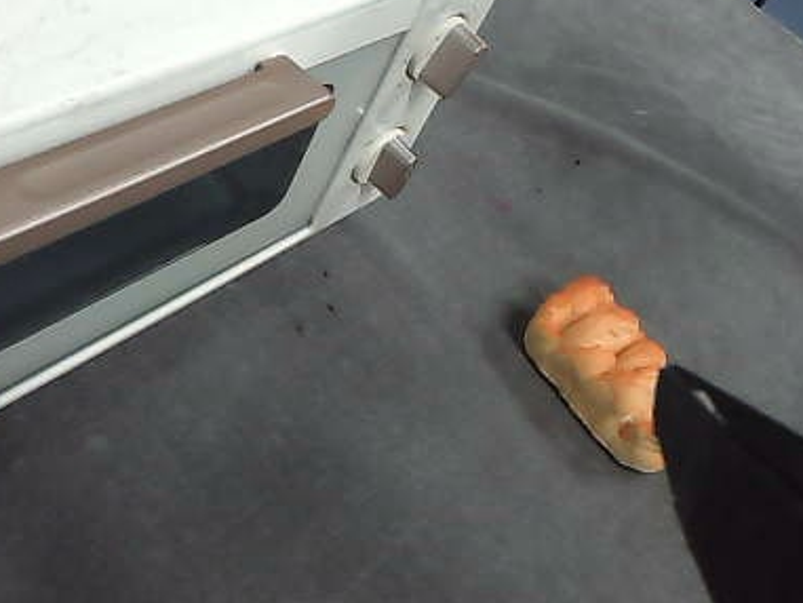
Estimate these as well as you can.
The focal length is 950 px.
how much do we shift the wrist sideways to center the fingers on the bread at x=589, y=346
(in cm) Answer: 13.9 centimeters to the right.
Along the gripper's forward direction, how far do the fingertips have left to the bread at x=589, y=346? (in cm) Answer: 34.1 centimeters.
